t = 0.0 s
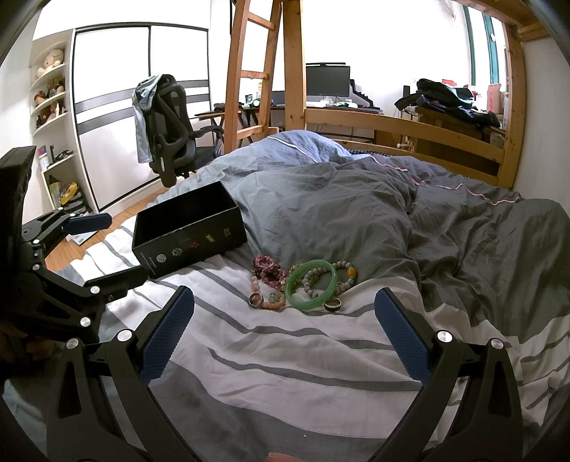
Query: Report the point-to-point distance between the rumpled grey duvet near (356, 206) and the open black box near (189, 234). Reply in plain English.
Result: Straight-line distance, the rumpled grey duvet near (356, 206) to the open black box near (189, 234): 0.258 m.
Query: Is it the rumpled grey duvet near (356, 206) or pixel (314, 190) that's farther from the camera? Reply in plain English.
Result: In terms of distance to the camera, between the rumpled grey duvet near (356, 206) and pixel (314, 190) the larger belongs to pixel (314, 190).
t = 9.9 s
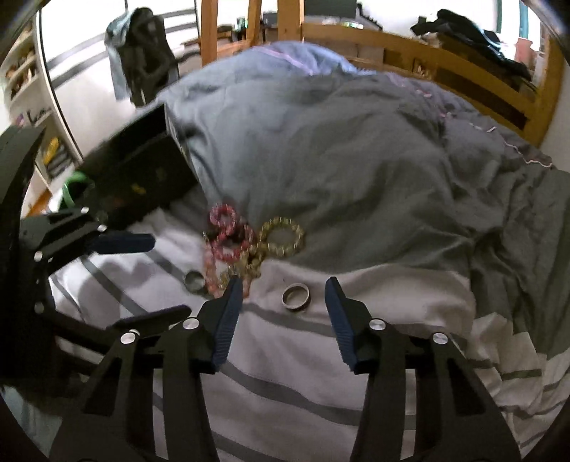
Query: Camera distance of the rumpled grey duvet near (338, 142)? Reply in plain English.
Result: The z-distance from the camera to the rumpled grey duvet near (338, 142) is 0.201 m.
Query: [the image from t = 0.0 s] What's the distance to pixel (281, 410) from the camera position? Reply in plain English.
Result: Relative to the camera, pixel (281, 410) sits at a depth of 0.124 m.
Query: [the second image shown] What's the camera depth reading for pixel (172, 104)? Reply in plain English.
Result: The camera is separated from pixel (172, 104) by 0.296 m.
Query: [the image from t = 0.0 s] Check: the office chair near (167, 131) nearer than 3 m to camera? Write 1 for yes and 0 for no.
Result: 1
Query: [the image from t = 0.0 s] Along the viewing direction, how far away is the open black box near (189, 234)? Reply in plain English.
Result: The camera depth at the open black box near (189, 234) is 0.292 m.
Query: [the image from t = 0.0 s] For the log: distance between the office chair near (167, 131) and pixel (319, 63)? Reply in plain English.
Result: A straight line from the office chair near (167, 131) to pixel (319, 63) would be 1.464 m long.
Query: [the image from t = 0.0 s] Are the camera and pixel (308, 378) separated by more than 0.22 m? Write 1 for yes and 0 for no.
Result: 0
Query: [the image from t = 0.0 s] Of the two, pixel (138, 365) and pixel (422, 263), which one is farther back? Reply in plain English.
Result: Seen from the camera, of pixel (138, 365) and pixel (422, 263) the further one is pixel (422, 263).
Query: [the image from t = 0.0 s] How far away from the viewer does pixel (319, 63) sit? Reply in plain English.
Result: From the lens, pixel (319, 63) is about 1.607 m away.
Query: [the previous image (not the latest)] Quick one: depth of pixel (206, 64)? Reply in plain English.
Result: The range from the camera to pixel (206, 64) is 2.114 m.
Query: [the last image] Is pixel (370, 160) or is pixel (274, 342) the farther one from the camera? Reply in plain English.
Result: From the camera's viewpoint, the farther of pixel (370, 160) and pixel (274, 342) is pixel (370, 160).
